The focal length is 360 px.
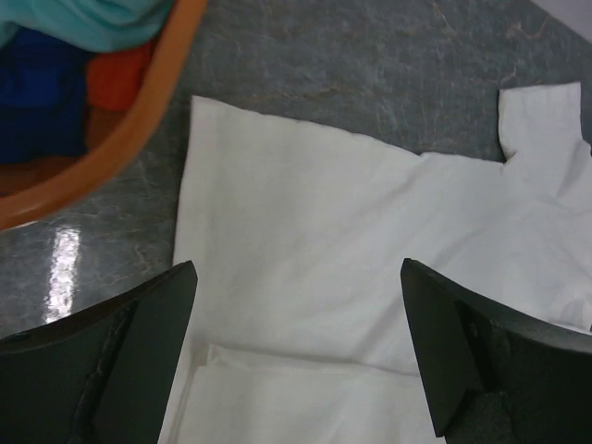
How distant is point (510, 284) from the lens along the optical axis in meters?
0.48

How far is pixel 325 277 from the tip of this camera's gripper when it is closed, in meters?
0.20

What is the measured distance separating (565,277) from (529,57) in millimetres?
326

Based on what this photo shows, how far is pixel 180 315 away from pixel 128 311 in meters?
0.04

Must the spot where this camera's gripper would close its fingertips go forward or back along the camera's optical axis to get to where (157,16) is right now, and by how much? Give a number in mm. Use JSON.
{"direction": "forward", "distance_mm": 51}

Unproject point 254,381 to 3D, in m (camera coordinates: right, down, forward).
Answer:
(-0.041, 0.141, 0.321)

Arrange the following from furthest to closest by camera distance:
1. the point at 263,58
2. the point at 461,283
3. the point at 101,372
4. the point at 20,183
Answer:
the point at 461,283, the point at 263,58, the point at 20,183, the point at 101,372

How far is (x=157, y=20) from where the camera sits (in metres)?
0.20

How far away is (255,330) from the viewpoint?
1.052 feet

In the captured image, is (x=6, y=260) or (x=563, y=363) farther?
(x=6, y=260)

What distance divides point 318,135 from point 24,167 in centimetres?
23.0

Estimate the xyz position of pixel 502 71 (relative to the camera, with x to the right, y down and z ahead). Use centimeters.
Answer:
(26.2, -19.7, 46.6)

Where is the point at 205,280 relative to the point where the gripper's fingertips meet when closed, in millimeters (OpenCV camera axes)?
(-77, 29, 151)

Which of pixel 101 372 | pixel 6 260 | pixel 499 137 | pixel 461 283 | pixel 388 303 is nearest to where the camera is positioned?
pixel 101 372

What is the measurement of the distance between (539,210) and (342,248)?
333 mm

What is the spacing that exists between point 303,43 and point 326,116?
70 millimetres

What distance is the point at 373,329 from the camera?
1.233ft

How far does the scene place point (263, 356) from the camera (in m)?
0.32

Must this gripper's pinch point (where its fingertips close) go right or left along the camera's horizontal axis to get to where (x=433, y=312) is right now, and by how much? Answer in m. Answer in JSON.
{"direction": "right", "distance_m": 0.043}

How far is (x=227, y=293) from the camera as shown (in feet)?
1.01

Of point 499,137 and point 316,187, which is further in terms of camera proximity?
point 499,137

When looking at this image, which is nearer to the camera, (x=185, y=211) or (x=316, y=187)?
(x=185, y=211)

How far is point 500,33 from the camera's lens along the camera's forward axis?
462 mm

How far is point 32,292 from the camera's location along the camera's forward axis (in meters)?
0.25

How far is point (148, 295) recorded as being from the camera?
0.10 meters

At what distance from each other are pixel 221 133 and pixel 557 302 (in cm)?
53.9

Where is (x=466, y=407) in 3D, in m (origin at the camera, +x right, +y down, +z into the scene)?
(0.042, 0.047, 0.091)
